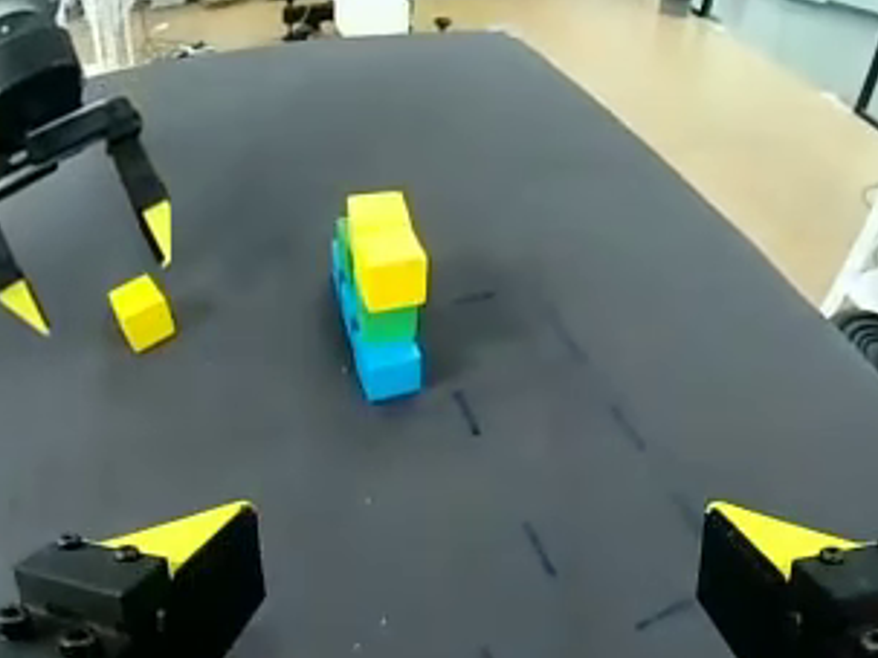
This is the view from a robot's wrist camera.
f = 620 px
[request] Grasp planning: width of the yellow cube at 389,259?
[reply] 37 millimeters
